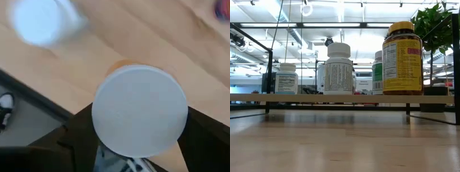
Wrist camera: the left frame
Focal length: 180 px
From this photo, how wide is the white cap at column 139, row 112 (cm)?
4.5cm
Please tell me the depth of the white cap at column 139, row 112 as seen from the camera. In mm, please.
82mm
